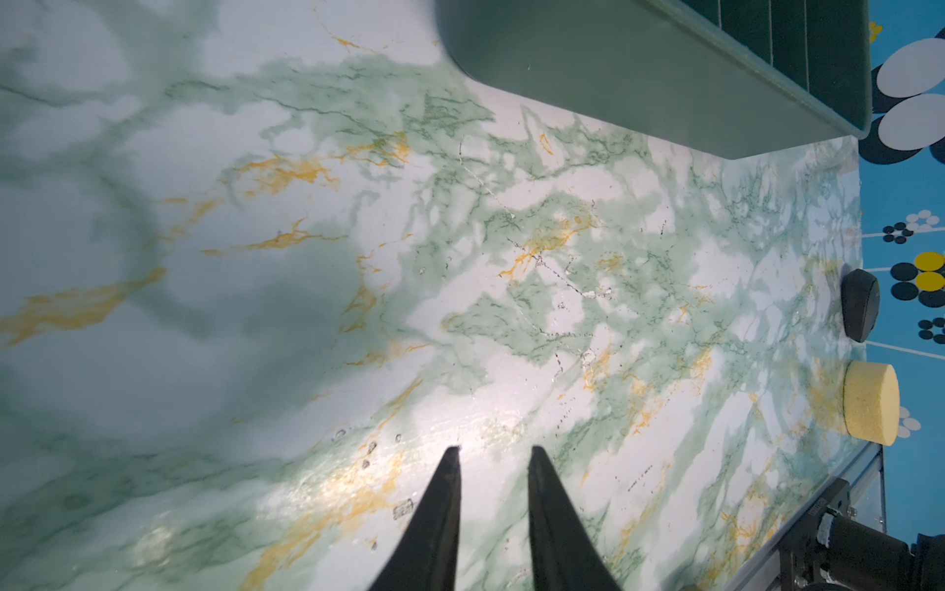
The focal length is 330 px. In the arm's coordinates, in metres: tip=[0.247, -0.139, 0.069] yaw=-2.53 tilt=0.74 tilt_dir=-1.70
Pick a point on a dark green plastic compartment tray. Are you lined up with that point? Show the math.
Dark green plastic compartment tray: at (740, 79)
Spot straight below the gripper: (416, 406)
Offset right in the picture ≈ 0.122 m
Offset up in the picture ≈ 0.136 m
Picture right, in the arm's axes = (cos(yaw), sin(yaw)) = (cos(-2.53), sin(-2.53)) = (-0.819, -0.574)
Picture up, in the arm's axes = (-sin(yaw), cos(yaw)) = (0.574, -0.819)
Move = offset right × picture right + offset up × picture up = 0.122 × (-0.819, -0.574) + 0.136 × (0.574, -0.819) = (-0.022, -0.181) m
Goal = tip + move = (0.247, -0.139) + (-0.022, -0.181) = (0.225, -0.320) m
Distance to move = √((-0.022)² + (-0.181)²) = 0.182 m
Lined up (within 0.02 m)? 0.182 ≥ 0.02, so no
